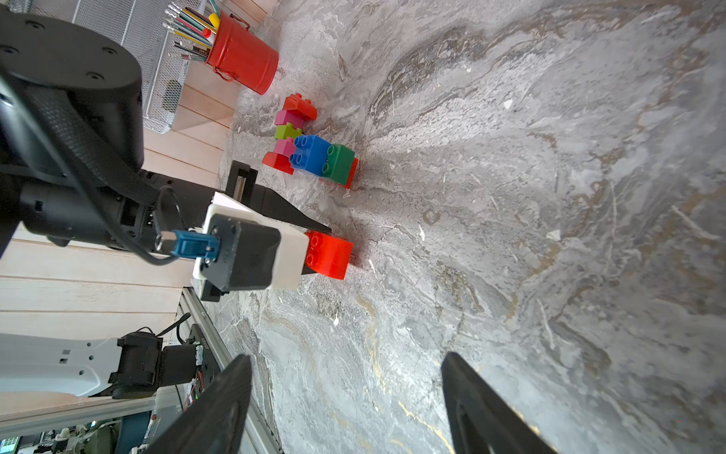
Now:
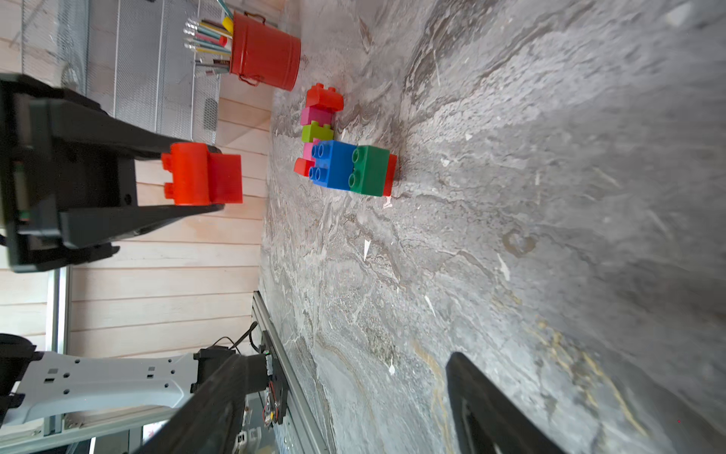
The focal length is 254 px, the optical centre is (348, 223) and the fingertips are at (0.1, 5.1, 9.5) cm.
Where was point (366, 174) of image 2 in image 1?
[336, 166]
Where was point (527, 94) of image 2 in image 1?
[443, 129]
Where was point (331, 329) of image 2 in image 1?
[281, 303]
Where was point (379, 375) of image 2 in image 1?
[324, 329]
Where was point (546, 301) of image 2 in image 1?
[442, 250]
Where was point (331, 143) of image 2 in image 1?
[313, 138]
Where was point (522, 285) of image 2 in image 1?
[431, 242]
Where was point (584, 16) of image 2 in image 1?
[473, 94]
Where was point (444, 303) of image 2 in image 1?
[382, 262]
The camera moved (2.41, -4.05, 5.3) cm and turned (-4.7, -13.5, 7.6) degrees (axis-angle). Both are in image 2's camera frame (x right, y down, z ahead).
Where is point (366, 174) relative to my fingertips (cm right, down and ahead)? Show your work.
Match in image 1: (336, 166)
Lens distortion: small
Corrected for the turn = (336, 166) rotated by (4.7, 13.5, -7.6) degrees = (387, 141)
Disparity in y = 141 - 174 = -33 px
Pixels from centre = 141 - 223 = -82 px
Depth = (focal length * move down - pixels from centre * move ahead) / disparity = (254 * (-4.05) - (-82) * 5.3) / (-33) = (-1028.7 - (-434.6)) / (-33) = -594.1 / (-33) = 18.0 cm
Right of the camera: about 1.2 cm
Down from the camera: about -3.3 cm
From the fingertips = (right, down, depth) - fingertips = (1.2, -3.3, 18.0) - (0.1, 5.1, 9.5) = (1.1, -8.4, 8.5) cm
Would closing now pinch that exact spot? no
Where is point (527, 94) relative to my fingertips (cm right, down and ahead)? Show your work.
Match in image 1: (443, 129)
Lens distortion: small, but non-square pixels can throw off triangulation
Depth by eye: about 12.2 cm
Right of the camera: about 8.6 cm
Down from the camera: about -5.8 cm
From the fingertips = (right, down, depth) - fingertips = (8.6, -5.8, 12.2) - (0.1, 5.1, 9.5) = (8.5, -10.9, 2.7) cm
Would closing now pinch that exact spot? no
